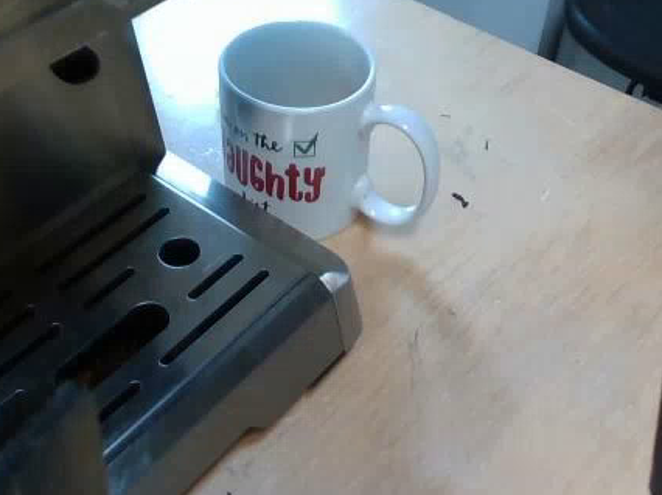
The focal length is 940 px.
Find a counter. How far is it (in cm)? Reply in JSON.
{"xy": [588, 266], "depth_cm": 52.2}
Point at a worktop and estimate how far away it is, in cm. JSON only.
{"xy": [572, 297], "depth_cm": 50.5}
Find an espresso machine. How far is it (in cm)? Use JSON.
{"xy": [13, 165], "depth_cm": 40.2}
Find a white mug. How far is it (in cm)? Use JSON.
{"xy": [300, 126], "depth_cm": 45.6}
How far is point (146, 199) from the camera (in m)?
0.457
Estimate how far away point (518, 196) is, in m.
0.559
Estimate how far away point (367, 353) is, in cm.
46.9
